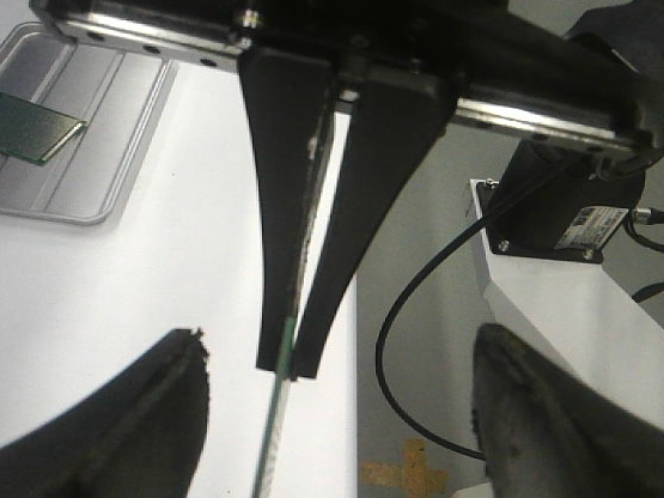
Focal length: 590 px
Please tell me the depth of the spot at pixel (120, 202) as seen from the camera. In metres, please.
0.445
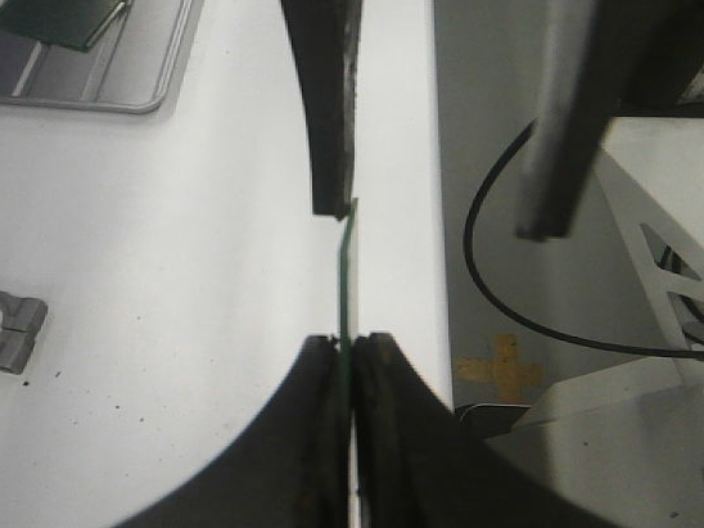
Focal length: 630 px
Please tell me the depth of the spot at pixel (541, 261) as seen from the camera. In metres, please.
1.267
